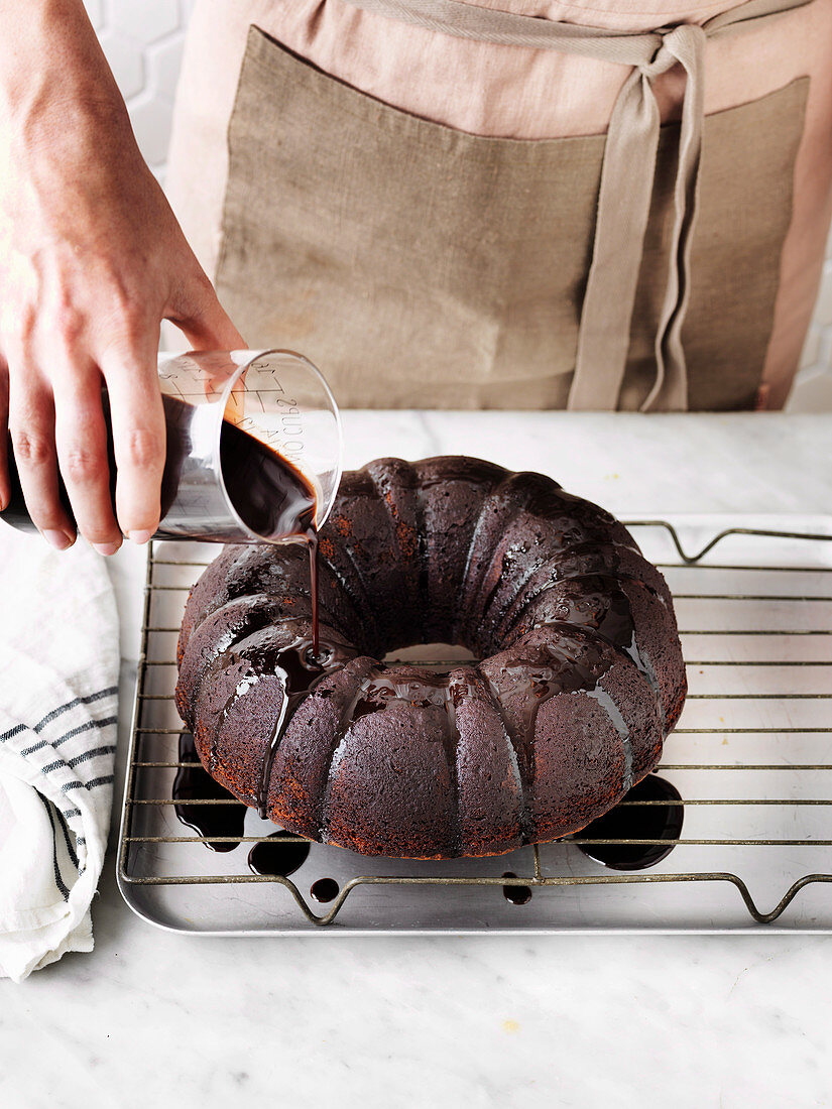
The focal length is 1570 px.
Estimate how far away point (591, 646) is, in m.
0.763
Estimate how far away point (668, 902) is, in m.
0.763
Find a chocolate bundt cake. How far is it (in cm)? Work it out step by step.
Pixel: (417, 719)
Edge pixels: (176, 692), (678, 639)
Size in the image = sqrt((678 - 176)^2 + (692 - 639)^2) = 505 px
True size: about 24.5 cm
Depth = focal length * true size / size in the image = 1570 * 24.5 / 505 = 76.2 cm
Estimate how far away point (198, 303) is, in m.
0.719
